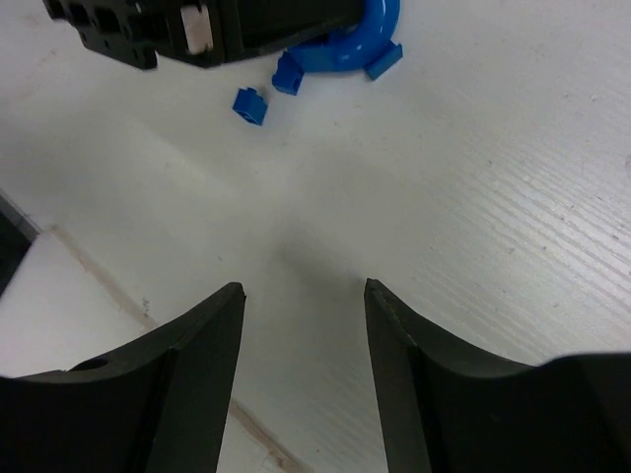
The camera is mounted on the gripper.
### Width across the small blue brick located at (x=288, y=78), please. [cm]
That'd be about 1.2 cm.

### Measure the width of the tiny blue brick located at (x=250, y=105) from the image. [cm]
Roughly 1.5 cm.

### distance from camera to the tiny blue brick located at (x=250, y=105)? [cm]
It's about 16.6 cm away.

